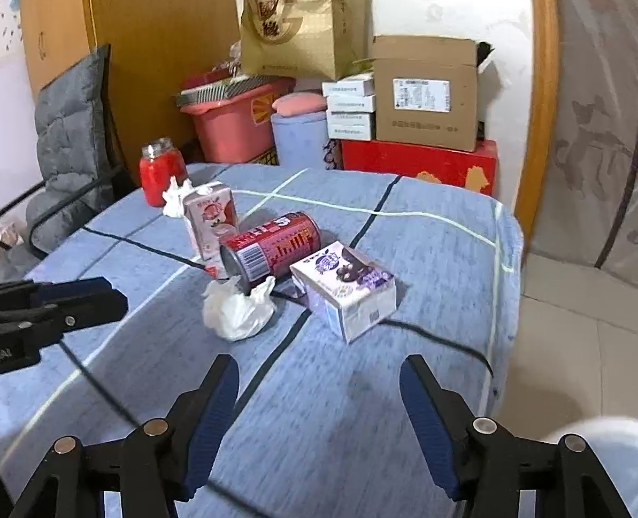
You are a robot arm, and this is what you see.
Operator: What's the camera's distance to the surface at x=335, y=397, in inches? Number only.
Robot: 7.9
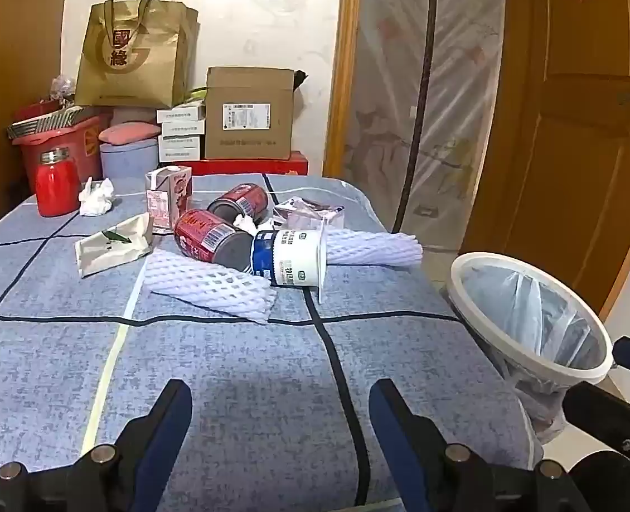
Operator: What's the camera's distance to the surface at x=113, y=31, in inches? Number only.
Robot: 24.3
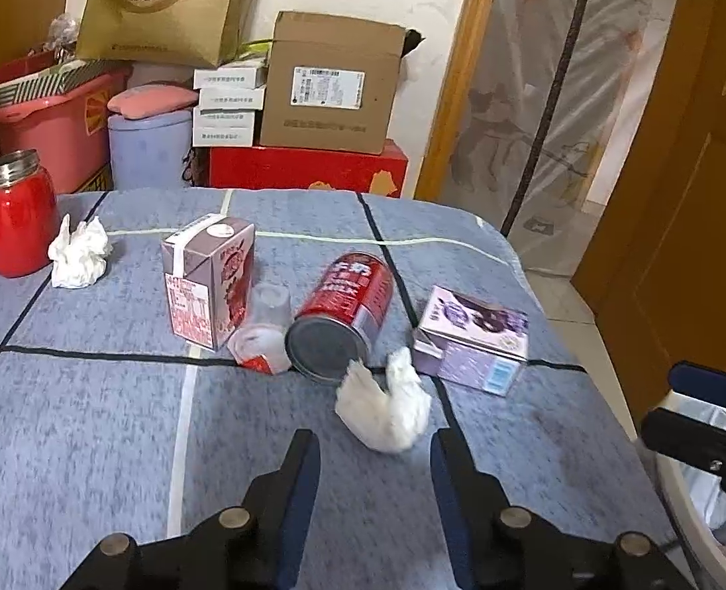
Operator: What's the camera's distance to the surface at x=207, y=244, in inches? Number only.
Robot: 8.6
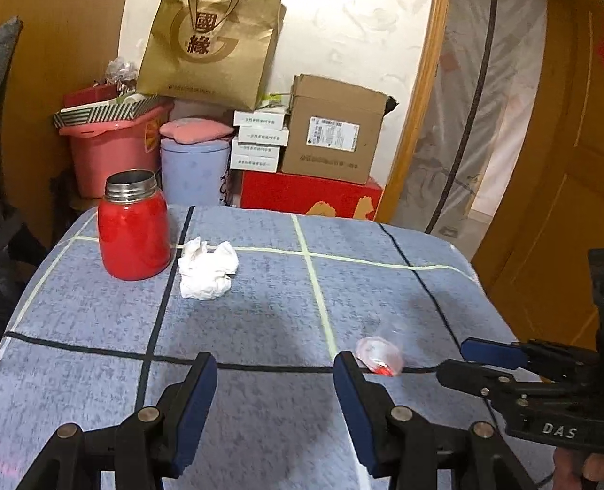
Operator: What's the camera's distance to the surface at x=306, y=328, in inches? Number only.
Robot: 10.2
